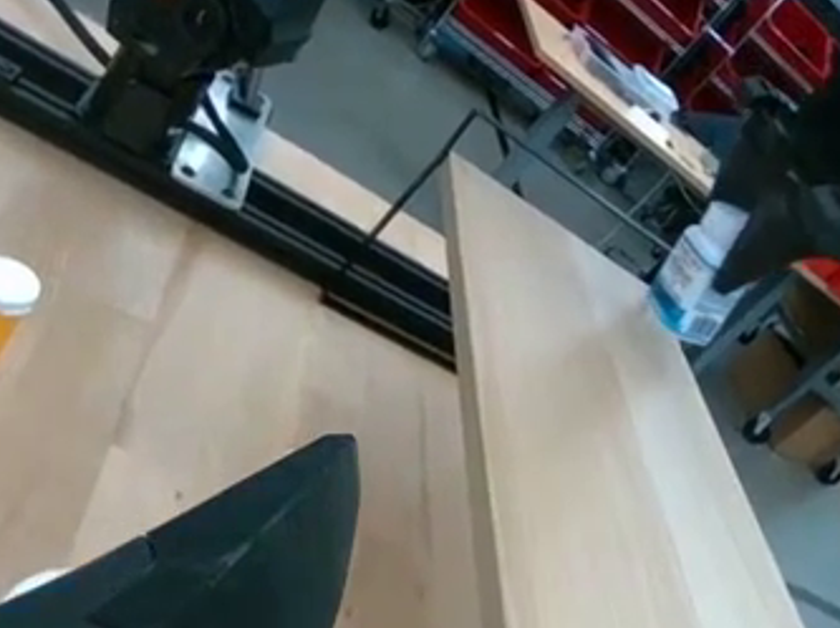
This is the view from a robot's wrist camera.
[request] From the camera's view, which side of the gripper is the white bottle at x=689, y=306 on, left or right?
[reply] right
[request] Relative to the white bottle at x=689, y=306, is steering to the right a move toward or away from it?
[reply] toward
